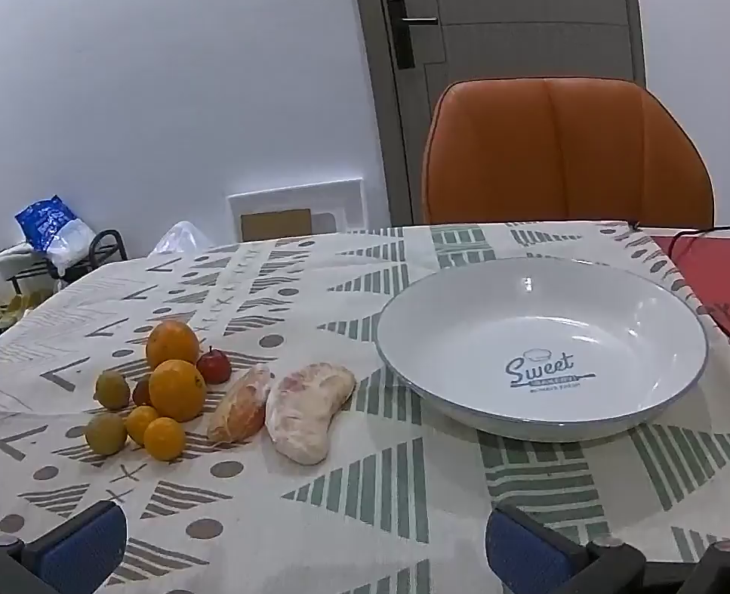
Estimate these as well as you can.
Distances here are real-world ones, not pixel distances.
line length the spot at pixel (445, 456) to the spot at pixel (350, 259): 1.0 feet
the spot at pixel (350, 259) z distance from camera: 1.9 feet
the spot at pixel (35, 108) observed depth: 6.1 feet
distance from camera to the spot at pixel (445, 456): 1.0 feet
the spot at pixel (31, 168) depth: 6.4 feet
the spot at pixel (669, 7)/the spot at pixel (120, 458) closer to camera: The spot at pixel (120, 458)
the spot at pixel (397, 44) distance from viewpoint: 5.5 feet
